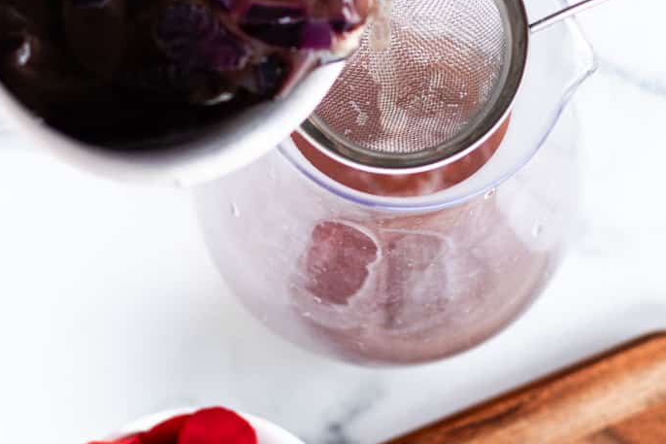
### Along the viewing direction, how far away is the glass pitcher (cm)? Number only.
64.3

### Please tell me the depth of the metal strainer as seen from the camera. (Unit: cm) Number only.
67.6

